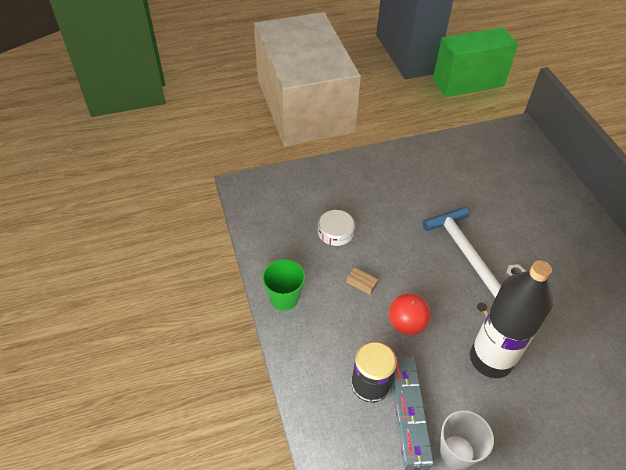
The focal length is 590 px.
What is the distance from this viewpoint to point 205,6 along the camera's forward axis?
3.091 metres

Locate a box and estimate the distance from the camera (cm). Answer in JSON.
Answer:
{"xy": [411, 416], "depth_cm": 106.4}

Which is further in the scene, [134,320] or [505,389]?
[134,320]

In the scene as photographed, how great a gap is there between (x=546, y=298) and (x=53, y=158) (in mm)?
2053

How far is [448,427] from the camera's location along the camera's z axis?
1044 mm

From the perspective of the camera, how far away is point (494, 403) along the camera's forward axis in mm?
1121

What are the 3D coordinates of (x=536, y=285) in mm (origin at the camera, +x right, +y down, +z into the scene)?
(358, 81, 947)

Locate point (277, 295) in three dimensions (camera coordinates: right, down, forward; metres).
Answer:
(-0.071, 0.120, 1.175)

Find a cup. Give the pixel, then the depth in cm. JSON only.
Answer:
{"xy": [283, 283], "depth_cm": 126.4}

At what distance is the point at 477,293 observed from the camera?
4.182ft

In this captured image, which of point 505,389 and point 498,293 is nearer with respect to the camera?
point 498,293

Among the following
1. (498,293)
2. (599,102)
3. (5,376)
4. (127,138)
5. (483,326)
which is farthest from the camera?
(599,102)

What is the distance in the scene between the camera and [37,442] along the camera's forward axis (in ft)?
5.511

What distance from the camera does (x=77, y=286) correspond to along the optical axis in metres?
2.008

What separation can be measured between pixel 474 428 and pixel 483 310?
283 millimetres

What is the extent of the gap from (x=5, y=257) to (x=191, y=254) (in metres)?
0.650

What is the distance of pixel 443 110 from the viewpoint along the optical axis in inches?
102.77

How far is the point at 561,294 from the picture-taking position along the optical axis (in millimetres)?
1277

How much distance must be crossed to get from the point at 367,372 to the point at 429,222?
45.7cm
